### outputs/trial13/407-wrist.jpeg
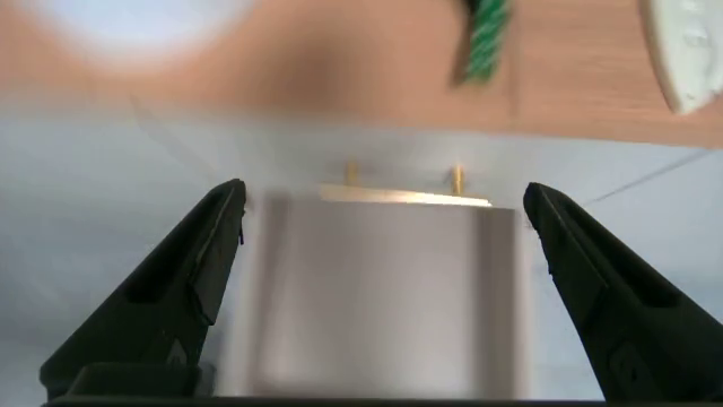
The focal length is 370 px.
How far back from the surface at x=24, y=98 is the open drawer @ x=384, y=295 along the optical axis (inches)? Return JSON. {"estimate_in": 14.0}
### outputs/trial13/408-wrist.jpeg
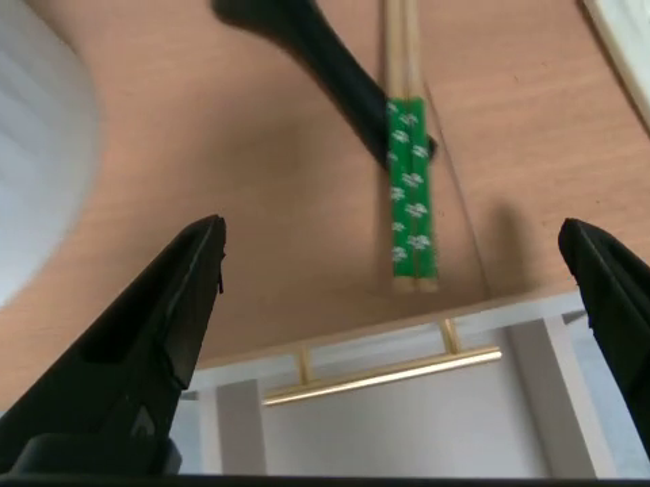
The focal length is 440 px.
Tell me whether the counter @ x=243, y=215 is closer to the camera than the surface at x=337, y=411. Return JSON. {"estimate": true}
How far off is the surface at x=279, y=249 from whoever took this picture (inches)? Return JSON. {"estimate_in": 6.9}
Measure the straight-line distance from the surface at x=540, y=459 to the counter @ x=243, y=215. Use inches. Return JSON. {"estimate_in": 18.6}
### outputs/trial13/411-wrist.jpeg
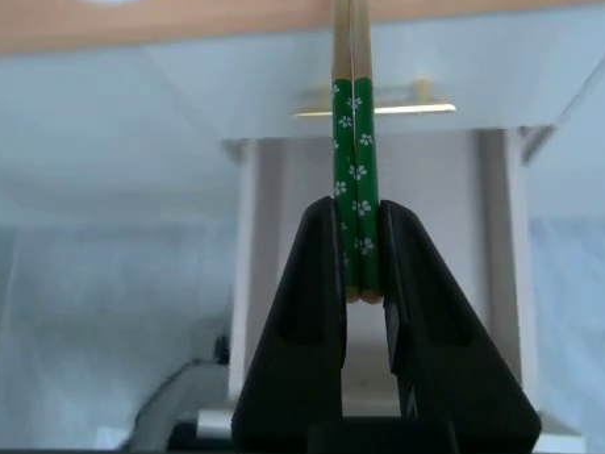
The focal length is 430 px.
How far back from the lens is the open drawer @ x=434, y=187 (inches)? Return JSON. {"estimate_in": 25.8}
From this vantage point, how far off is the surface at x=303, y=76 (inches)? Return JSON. {"estimate_in": 15.8}
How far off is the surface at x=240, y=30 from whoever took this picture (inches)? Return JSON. {"estimate_in": 12.6}
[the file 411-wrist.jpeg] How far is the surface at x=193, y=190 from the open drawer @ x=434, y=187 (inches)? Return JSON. {"estimate_in": 16.1}
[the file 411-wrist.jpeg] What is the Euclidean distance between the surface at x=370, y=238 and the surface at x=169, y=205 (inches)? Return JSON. {"estimate_in": 31.8}
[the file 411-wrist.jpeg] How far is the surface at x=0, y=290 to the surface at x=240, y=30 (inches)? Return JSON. {"estimate_in": 47.4}
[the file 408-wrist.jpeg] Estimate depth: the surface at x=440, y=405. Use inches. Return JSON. {"estimate_in": 20.0}
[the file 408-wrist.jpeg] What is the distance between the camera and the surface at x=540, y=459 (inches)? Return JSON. {"estimate_in": 18.6}
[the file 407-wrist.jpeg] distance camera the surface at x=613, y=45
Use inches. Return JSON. {"estimate_in": 8.3}
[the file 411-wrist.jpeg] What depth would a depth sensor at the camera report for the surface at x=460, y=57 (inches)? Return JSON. {"estimate_in": 14.2}
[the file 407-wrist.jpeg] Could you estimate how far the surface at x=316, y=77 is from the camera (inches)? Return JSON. {"estimate_in": 8.4}
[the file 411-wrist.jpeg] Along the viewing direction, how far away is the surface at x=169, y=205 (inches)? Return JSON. {"estimate_in": 34.4}
